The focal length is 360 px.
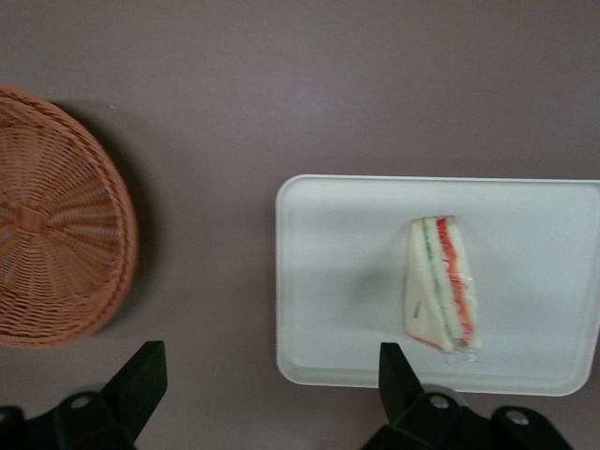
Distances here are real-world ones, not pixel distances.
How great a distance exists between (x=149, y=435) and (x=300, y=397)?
22.7 centimetres

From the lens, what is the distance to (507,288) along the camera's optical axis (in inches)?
16.69

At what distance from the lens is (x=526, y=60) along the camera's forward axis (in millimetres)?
369

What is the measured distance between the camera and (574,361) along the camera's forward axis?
43.8cm

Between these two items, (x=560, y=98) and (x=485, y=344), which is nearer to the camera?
(x=560, y=98)

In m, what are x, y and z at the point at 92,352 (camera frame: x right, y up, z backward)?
(-0.282, -0.164, -0.485)

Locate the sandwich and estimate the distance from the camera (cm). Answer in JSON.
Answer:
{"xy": [442, 286], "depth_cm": 34.9}

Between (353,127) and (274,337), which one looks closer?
(353,127)

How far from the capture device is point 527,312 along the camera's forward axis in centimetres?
42.9

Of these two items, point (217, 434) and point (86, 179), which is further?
point (217, 434)

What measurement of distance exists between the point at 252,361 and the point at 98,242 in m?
0.24

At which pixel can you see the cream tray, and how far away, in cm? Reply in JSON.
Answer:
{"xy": [334, 281], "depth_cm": 43.7}

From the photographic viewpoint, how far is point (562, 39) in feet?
1.19

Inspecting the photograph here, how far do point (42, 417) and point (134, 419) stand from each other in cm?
2.6

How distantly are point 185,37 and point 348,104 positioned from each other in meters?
0.19

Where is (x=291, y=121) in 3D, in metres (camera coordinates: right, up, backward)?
(-0.013, 0.119, -0.400)

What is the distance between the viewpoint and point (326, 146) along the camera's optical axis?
0.40m

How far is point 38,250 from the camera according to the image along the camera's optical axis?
1.447 feet

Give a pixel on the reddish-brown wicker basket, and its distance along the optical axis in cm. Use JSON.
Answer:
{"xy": [52, 253], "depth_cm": 44.1}

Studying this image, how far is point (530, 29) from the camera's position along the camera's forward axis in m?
0.36
